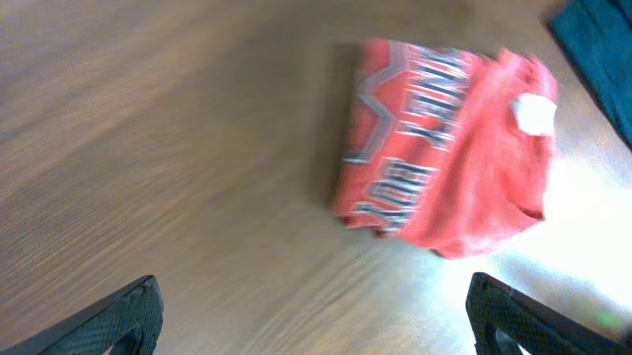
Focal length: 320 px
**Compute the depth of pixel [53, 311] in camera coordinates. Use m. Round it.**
Approximately 0.27 metres.

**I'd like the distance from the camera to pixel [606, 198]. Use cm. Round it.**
Around 42 centimetres.

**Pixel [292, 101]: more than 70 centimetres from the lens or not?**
No.

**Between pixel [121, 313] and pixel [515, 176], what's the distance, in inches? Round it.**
Best guess: 14 inches.

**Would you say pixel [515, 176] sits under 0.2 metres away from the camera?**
No.

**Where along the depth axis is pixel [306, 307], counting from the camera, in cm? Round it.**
Maybe 32 centimetres.

